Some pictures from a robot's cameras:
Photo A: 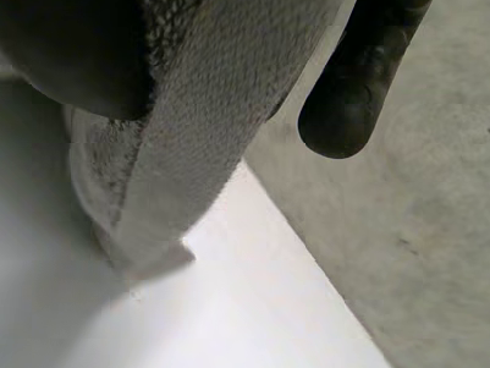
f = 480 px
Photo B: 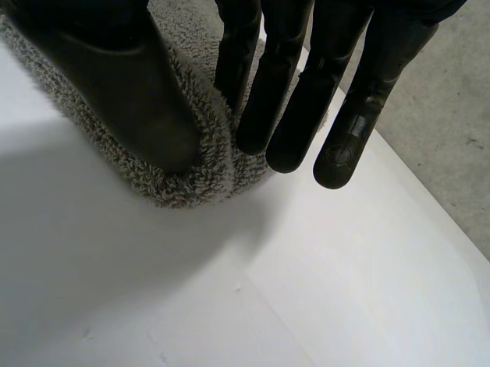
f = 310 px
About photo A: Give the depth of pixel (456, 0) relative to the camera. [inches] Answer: 22.3 inches
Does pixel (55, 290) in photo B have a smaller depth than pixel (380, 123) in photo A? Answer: yes
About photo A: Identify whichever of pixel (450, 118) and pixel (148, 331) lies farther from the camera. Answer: pixel (450, 118)
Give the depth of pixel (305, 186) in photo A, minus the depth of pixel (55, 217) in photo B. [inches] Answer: 22.4 inches
